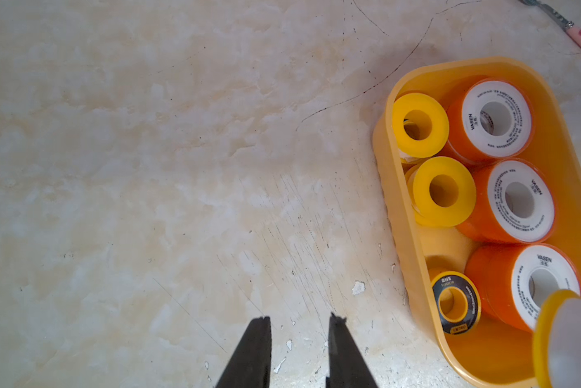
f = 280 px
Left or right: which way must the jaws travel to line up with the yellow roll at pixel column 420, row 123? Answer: Right for the yellow roll at pixel column 420, row 123.
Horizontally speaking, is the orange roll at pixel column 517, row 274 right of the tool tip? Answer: Yes.
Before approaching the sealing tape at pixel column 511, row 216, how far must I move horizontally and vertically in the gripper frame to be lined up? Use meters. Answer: It's 0.183 meters right and 0.043 meters down in the gripper's frame.
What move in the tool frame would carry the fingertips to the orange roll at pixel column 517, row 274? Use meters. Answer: Measured from the fingertips in the gripper's own frame, the orange roll at pixel column 517, row 274 lies 0.183 meters right, 0.079 meters down and 0.106 meters forward.
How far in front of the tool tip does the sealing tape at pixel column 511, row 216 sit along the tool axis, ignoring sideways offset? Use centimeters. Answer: Around 13.1 centimeters forward.
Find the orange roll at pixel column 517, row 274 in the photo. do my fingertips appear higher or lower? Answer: The fingertips are lower in the photo.
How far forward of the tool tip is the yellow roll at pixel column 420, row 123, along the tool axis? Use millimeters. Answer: I'd say 194 millimeters.
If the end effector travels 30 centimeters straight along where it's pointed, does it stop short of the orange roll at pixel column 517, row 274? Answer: No.
